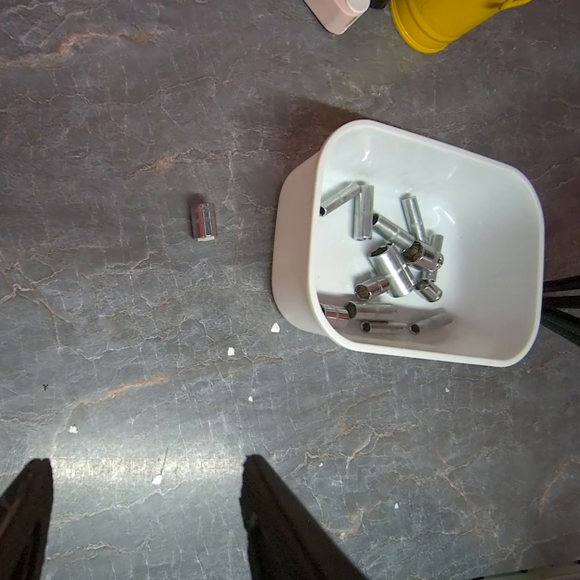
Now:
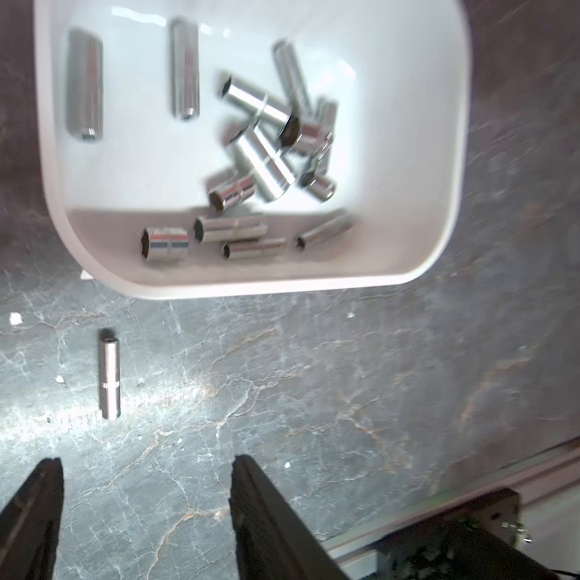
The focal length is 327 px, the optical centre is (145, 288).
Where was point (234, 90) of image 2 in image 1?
[378, 224]
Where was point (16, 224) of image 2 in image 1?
[240, 290]
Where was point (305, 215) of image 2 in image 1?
[418, 309]
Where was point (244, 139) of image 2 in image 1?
[385, 255]
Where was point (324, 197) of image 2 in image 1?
[432, 299]
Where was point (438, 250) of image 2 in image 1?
[527, 347]
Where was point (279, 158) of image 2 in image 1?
[405, 269]
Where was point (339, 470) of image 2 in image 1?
[437, 522]
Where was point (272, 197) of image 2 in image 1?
[400, 294]
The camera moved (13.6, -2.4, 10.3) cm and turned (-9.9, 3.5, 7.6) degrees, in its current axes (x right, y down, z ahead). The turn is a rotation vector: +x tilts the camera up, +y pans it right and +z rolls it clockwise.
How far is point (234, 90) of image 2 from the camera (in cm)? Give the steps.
Same point in image 1: (378, 224)
Lens distortion: small, but non-square pixels can throw off triangulation
Depth by eye ≈ 20.5 cm
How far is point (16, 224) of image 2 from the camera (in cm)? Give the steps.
Same point in image 1: (240, 290)
Lens distortion: small
Without the rotation = (240, 290) rotated by (9.9, -3.5, -7.6) degrees = (216, 222)
Shift in x = 216 − 16 = 200 px
Pixels from centre = 216 − 145 = 71 px
Depth = (focal length × move right − pixels from centre × move ahead) / shift = (327 × 13.6 − 71 × 10.3) / 200 = (4447.2 − 731.3) / 200 = 3715.9 / 200 = 18.6 cm
